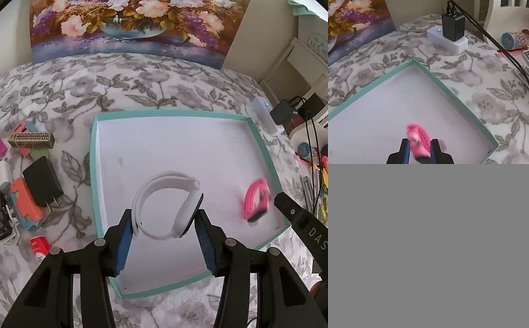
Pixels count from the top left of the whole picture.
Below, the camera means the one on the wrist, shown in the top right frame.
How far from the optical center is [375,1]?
361mm

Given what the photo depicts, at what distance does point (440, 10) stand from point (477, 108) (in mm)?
515

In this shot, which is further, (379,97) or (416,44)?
(416,44)

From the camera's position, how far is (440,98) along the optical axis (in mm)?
242

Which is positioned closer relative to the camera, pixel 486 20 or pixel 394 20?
pixel 486 20

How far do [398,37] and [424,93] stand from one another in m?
0.253

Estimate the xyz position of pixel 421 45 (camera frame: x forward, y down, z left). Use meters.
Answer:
(0.364, -0.104, 0.018)

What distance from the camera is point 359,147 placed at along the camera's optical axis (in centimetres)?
19.2

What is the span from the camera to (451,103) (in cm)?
22.9

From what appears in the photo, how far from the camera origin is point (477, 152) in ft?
0.566

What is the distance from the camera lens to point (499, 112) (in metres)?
0.213

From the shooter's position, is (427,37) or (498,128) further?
(427,37)

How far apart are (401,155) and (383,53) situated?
331 mm

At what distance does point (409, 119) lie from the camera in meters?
0.220

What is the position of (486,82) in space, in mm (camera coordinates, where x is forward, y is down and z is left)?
(259, -2, -122)

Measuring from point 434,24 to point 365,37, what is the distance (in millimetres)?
246

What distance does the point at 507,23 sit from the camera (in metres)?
0.353
